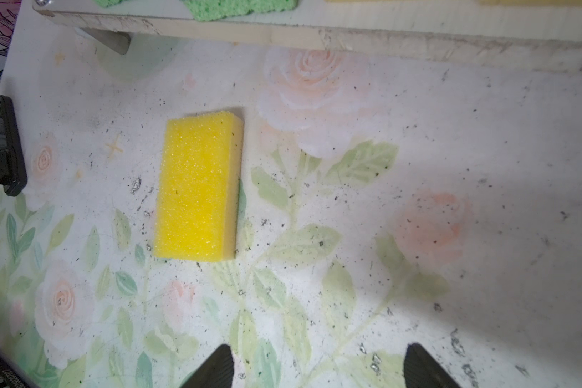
<question>Please estimate the real-world length of the yellow sponge at column 203, row 140, taking its longest visible dimension. Answer in cm.</question>
<answer>11.3</answer>
<question>For this image, determine the depth of the yellow sponge at column 203, row 140. Answer in cm.</question>
<answer>20.0</answer>
